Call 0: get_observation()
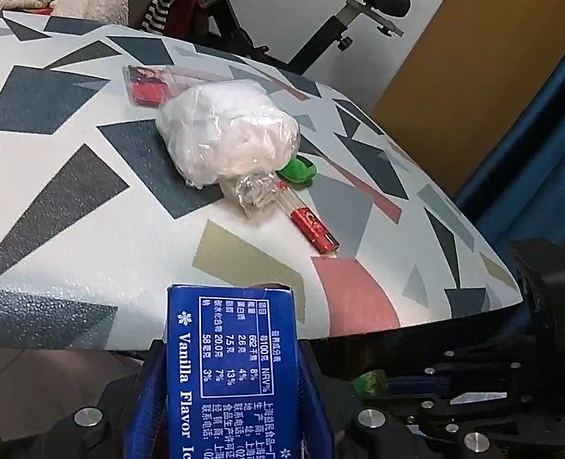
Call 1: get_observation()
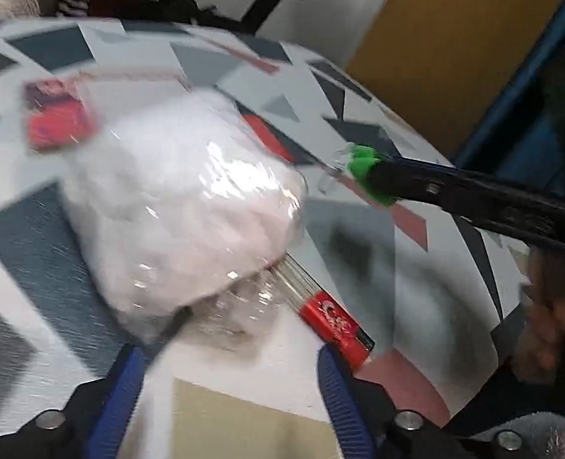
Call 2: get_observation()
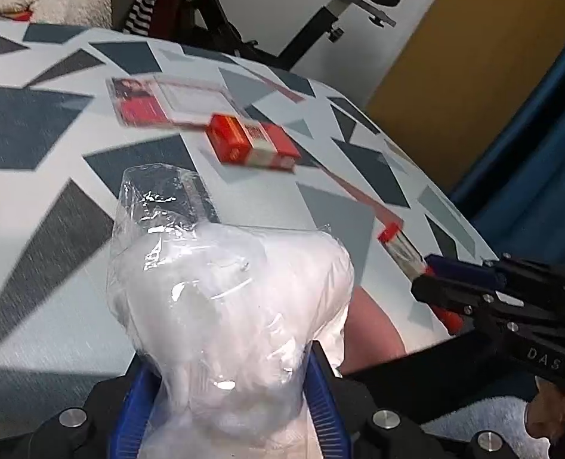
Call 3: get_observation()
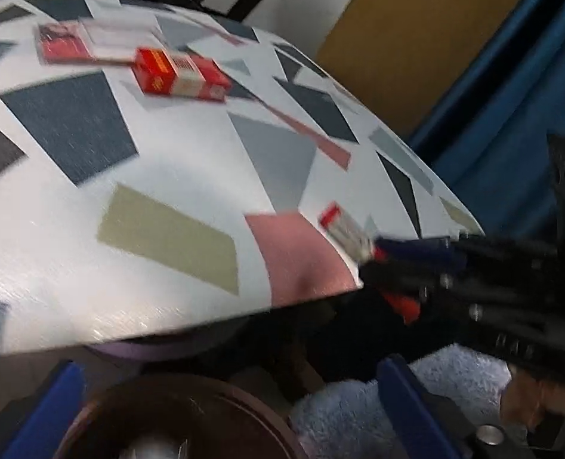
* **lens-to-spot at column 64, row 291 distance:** 15.0 cm
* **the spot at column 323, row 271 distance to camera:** 26.5 cm
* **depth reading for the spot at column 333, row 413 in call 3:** 40.8 cm
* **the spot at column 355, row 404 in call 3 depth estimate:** 39.6 cm
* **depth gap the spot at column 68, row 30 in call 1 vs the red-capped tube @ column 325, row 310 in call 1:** 14.9 cm
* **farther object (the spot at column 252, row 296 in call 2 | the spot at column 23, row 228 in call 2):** the spot at column 23, row 228 in call 2
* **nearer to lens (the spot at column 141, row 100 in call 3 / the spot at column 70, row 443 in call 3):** the spot at column 70, row 443 in call 3
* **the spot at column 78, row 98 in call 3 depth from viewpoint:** 24.9 cm
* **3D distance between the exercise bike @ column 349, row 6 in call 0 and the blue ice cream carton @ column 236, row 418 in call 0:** 118.5 cm
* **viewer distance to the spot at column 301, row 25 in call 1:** 113.2 cm
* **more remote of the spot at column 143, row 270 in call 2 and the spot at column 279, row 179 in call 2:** the spot at column 279, row 179 in call 2
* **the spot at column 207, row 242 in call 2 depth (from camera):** 10.6 cm
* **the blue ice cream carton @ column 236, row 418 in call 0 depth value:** 9.1 cm
